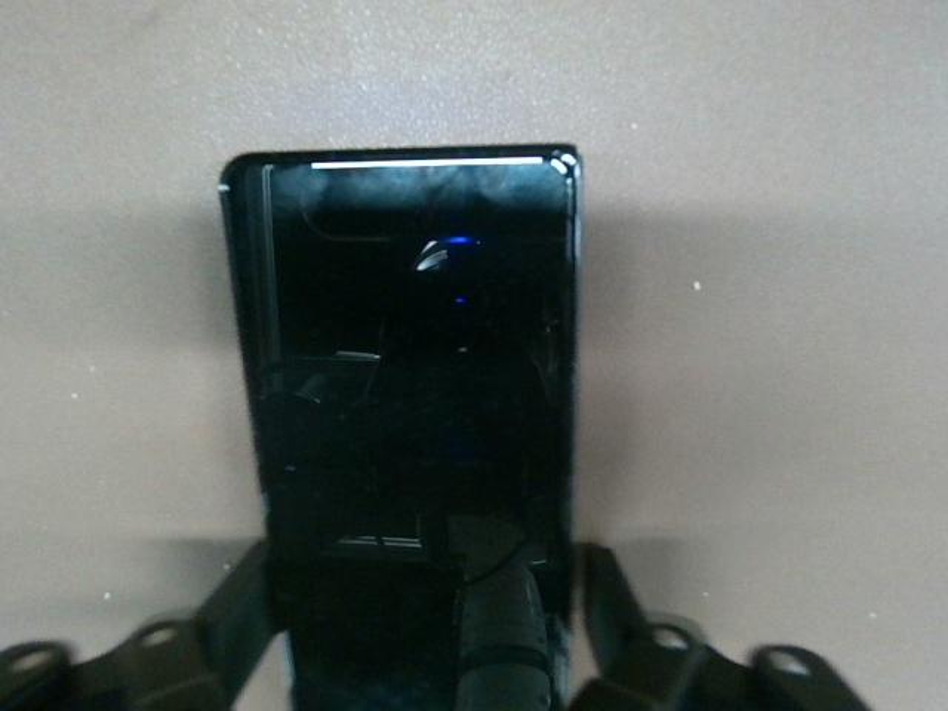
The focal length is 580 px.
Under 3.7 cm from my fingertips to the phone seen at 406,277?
No
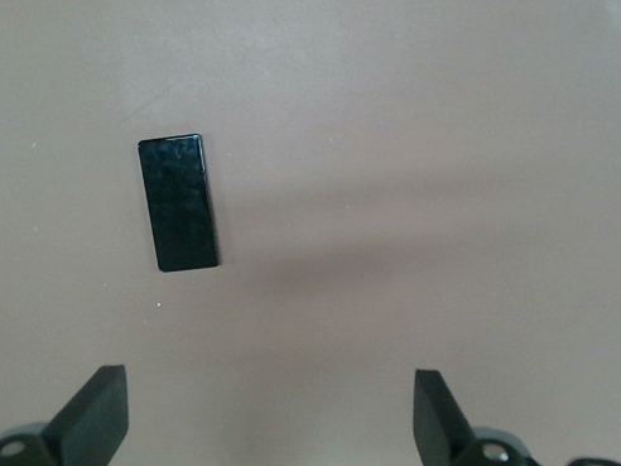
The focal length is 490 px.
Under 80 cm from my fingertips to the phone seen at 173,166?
Yes
